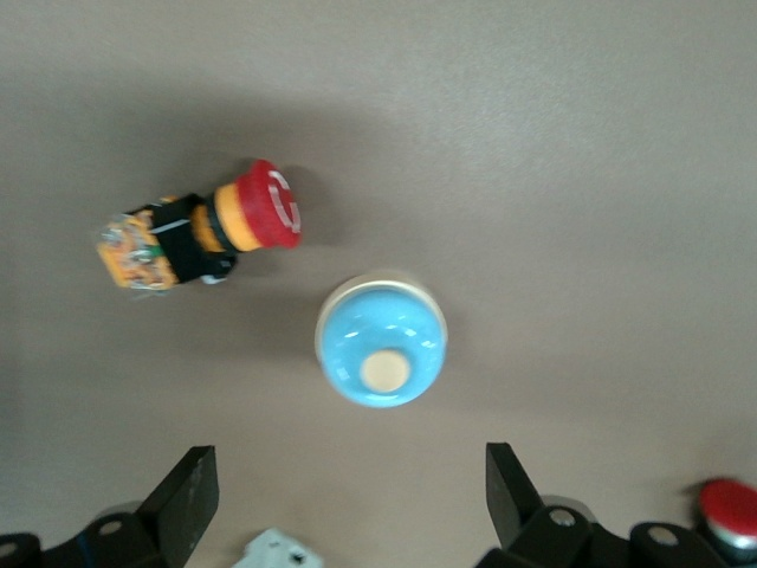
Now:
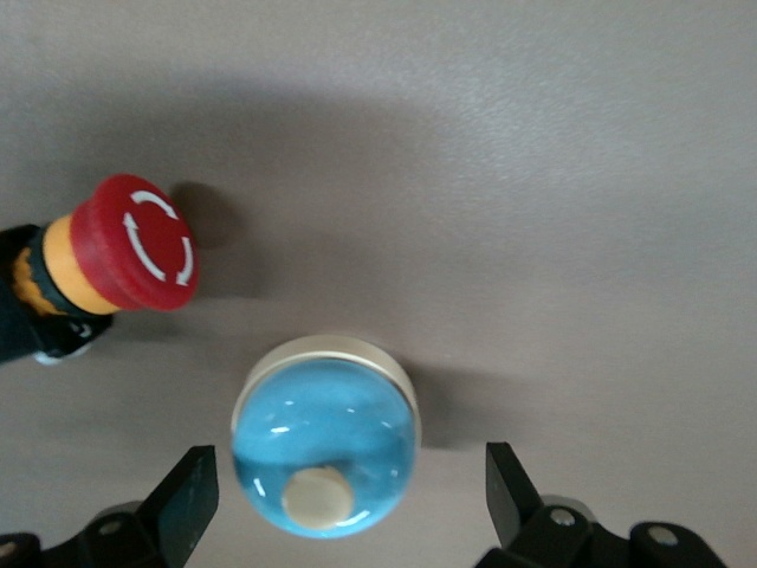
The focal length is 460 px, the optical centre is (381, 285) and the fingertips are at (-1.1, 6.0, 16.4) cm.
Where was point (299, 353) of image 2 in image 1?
[367, 282]
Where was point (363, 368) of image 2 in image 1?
[412, 293]
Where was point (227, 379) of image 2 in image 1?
[311, 303]
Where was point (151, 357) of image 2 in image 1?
[259, 288]
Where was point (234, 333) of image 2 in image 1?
[317, 270]
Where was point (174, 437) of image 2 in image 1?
[270, 344]
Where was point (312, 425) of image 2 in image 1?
[380, 325]
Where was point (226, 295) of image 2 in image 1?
[313, 243]
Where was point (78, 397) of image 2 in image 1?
[207, 315]
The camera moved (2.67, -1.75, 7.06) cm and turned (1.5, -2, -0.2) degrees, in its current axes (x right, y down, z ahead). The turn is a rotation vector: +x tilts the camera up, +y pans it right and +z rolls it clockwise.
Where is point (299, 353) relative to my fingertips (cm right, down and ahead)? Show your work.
Same point in image 1: (367, 282)
Lens distortion: small
Corrected for the turn = (367, 282) rotated by (-1.5, 2, 0.2) degrees = (383, 294)
Parallax in x = 383 − 299 = 84 px
Pixels from centre = 383 − 381 = 2 px
Depth = (focal length × move right − pixels from centre × move ahead) ÷ parallax = (460 × 2.67 − 2 × 7.06) ÷ 84 = (1228.2 − 14.12) ÷ 84 = 1214.08 ÷ 84 = 14.5 cm
Right of the camera = (x − centre x) × depth ÷ focal length = (299 − 381) × 14.5 ÷ 460 = -2.6 cm
Down from the camera = (y − centre y) × depth ÷ focal length = (353 − 285) × 14.5 ÷ 460 = 2.1 cm
Offset = (right, down, depth) − fingertips = (-2.6, 2.1, 14.5) − (-1.1, 6.0, 16.4) = (-1.5, -3.9, -1.9) cm
Is that point where the fingertips would close? no
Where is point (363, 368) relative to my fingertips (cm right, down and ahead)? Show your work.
Same point in image 1: (412, 293)
Lens distortion: small
Corrected for the turn = (412, 293) rotated by (-1.5, 2, 0.2) degrees = (428, 305)
Parallax in x = 428 − 363 = 65 px
Pixels from centre = 428 − 381 = 47 px
Depth = (focal length × move right − pixels from centre × move ahead) ÷ parallax = (460 × 2.67 − 47 × 7.06) ÷ 65 = (1228.2 − 331.82) ÷ 65 = 896.38 ÷ 65 = 13.8 cm
Right of the camera = (x − centre x) × depth ÷ focal length = (363 − 381) × 13.8 ÷ 460 = -0.5 cm
Down from the camera = (y − centre y) × depth ÷ focal length = (368 − 285) × 13.8 ÷ 460 = 2.5 cm
Offset = (right, down, depth) − fingertips = (-0.5, 2.5, 13.8) − (-1.1, 6.0, 16.4) = (0.6, -3.5, -2.6) cm
Is that point where the fingertips would close? no
